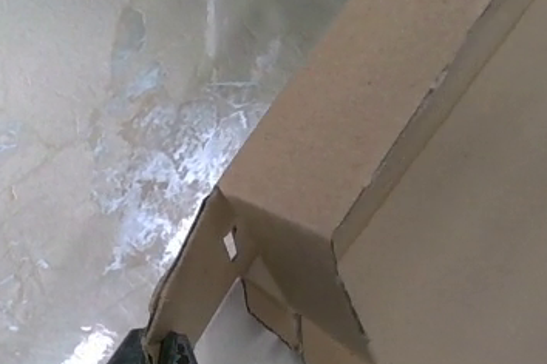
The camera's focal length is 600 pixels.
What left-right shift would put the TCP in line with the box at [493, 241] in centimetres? Right by 13.1cm.
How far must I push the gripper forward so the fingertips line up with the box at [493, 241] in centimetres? 8.2cm.
